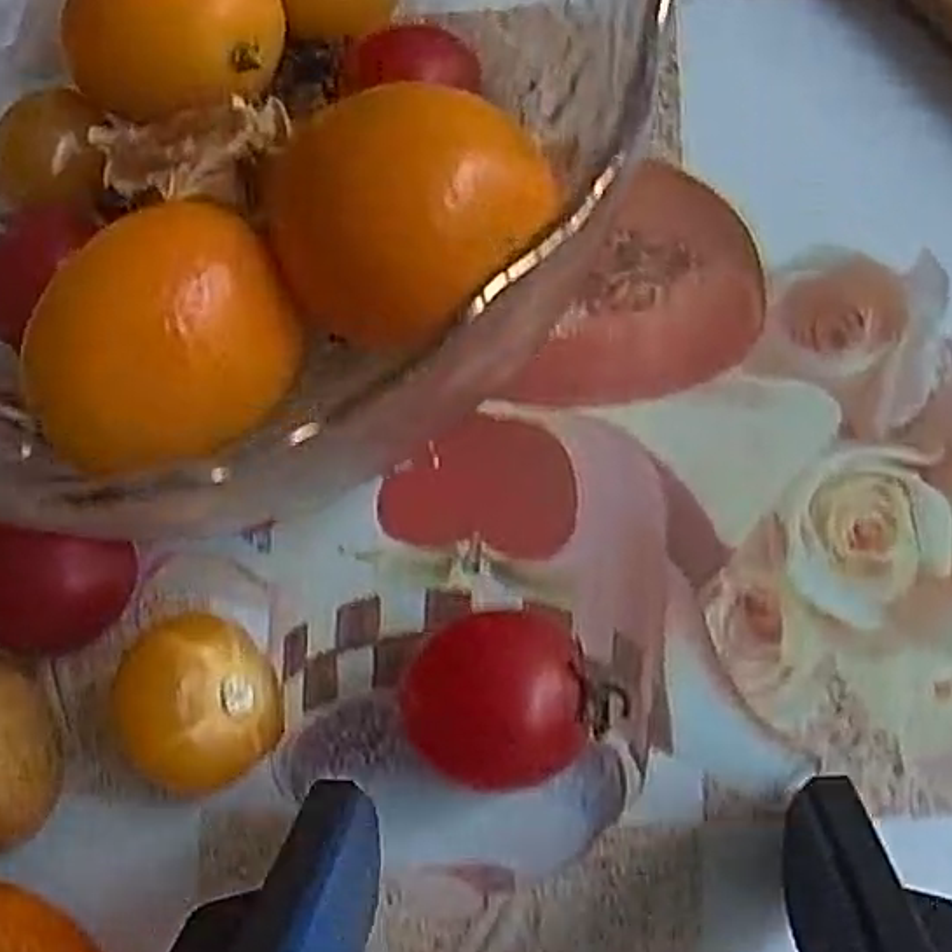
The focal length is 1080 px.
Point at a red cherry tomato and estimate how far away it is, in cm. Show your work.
Location: (491, 699)
Endpoints: (405, 733), (582, 672)
Size in pixels = sqrt((582 - 405)^2 + (733 - 672)^2) = 187 px
Physical size: about 2.2 cm
Distance = focal length * physical size / size in pixels = 1080 * 2.2 / 187 = 12.7 cm
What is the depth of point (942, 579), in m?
0.130
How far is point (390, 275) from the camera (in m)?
0.115
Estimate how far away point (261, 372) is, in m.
0.122
